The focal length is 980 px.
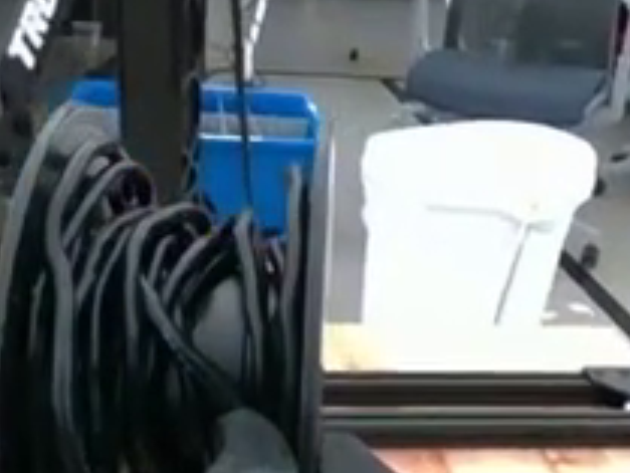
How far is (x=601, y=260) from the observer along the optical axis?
3100 millimetres

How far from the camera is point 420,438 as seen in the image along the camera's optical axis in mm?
683

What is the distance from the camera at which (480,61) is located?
2.915 meters

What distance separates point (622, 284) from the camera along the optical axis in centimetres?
294.2

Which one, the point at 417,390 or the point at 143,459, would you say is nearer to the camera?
the point at 143,459

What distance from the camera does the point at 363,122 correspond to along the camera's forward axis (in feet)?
13.485

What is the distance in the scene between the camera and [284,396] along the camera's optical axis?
0.373 feet

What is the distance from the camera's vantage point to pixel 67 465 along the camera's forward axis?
11.7 centimetres

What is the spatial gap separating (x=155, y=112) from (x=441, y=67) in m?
2.357

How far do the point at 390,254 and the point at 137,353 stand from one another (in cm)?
174.2

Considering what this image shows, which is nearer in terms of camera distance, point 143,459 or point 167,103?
point 143,459

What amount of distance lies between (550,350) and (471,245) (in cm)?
97.1

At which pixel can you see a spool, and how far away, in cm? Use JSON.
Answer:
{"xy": [116, 360], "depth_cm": 12.3}

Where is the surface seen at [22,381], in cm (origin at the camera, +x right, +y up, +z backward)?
(-3.7, -1.8, -11.8)

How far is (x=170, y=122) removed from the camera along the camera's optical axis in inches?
21.61

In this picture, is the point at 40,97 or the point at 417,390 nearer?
the point at 40,97

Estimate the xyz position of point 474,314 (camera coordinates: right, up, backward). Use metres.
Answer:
(0.294, -0.151, -1.869)

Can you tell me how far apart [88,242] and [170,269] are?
0.011 m
